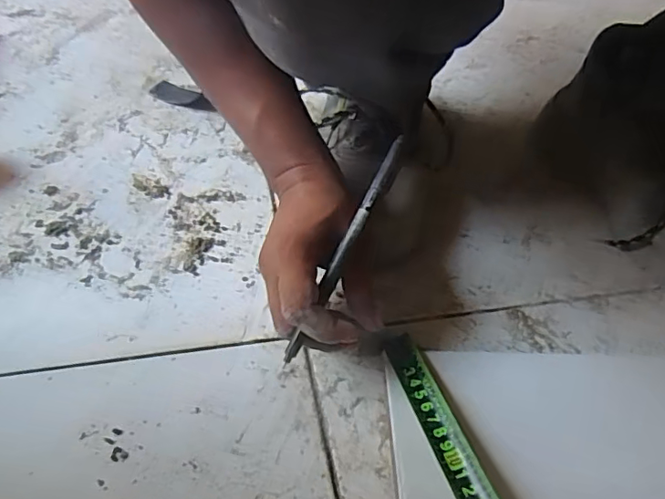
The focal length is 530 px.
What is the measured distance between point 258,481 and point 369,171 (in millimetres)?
255

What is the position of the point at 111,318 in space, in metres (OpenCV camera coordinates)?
(-0.170, 0.053, 0.396)

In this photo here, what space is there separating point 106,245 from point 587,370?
1.306 ft

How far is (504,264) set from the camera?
47.1cm

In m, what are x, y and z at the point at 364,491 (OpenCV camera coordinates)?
(0.020, 0.153, 0.327)

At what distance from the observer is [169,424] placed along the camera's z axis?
343mm

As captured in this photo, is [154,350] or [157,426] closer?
[157,426]

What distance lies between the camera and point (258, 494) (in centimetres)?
31.9

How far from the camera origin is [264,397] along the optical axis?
1.194 ft

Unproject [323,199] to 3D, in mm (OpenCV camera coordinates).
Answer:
(-7, -33, 354)

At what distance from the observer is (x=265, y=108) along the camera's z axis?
1.211 feet

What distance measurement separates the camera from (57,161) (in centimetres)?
51.6

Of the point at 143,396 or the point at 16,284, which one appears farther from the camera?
the point at 16,284

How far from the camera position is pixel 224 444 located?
338mm

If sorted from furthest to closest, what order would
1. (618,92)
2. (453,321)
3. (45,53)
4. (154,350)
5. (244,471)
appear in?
(45,53), (618,92), (453,321), (154,350), (244,471)

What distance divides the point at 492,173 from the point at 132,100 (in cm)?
39.7

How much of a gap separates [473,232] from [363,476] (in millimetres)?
249

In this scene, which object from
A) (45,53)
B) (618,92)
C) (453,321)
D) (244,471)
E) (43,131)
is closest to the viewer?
(244,471)

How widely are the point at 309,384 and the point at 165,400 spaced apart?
101 millimetres

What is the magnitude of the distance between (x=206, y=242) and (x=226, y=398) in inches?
5.96

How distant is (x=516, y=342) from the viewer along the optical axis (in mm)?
416

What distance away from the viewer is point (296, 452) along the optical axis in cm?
34.0

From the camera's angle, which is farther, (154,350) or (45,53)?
(45,53)
